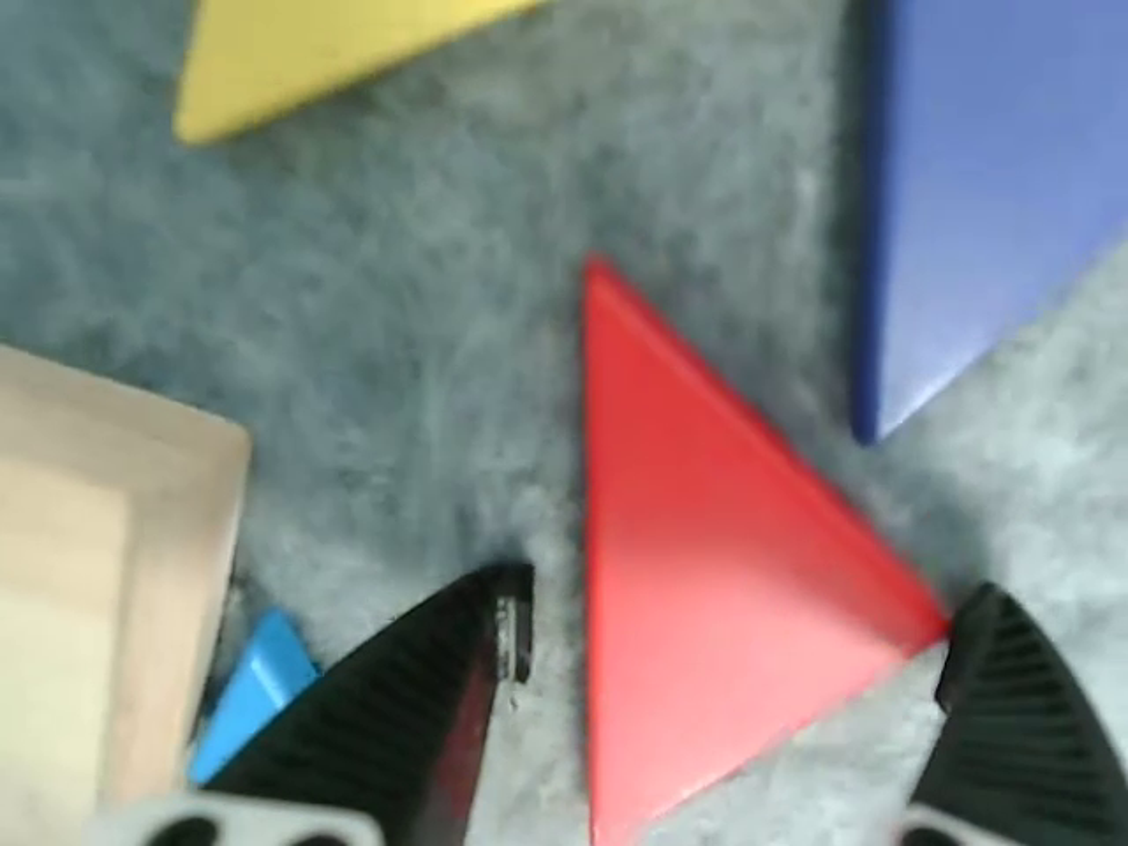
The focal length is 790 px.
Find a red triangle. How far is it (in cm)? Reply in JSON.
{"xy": [705, 584], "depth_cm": 10.6}
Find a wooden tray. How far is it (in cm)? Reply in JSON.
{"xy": [106, 584], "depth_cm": 11.6}
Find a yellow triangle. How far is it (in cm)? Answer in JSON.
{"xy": [319, 53], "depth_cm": 7.7}
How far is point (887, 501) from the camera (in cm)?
10.7
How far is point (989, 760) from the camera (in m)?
0.080
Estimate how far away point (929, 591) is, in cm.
10.7
